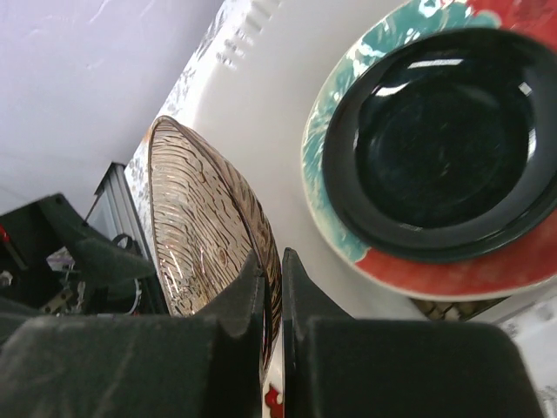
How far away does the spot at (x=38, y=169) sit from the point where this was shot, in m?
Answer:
It's roughly 0.665 m from the lens.
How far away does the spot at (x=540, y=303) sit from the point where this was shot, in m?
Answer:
It's roughly 0.225 m from the lens.
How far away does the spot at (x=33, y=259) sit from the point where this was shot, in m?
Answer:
It's roughly 0.299 m from the lens.
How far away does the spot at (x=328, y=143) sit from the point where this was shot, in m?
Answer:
It's roughly 0.253 m from the lens.
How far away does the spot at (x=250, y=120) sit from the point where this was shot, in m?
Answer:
It's roughly 0.307 m from the lens.
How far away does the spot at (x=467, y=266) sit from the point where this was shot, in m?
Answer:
It's roughly 0.205 m from the lens.
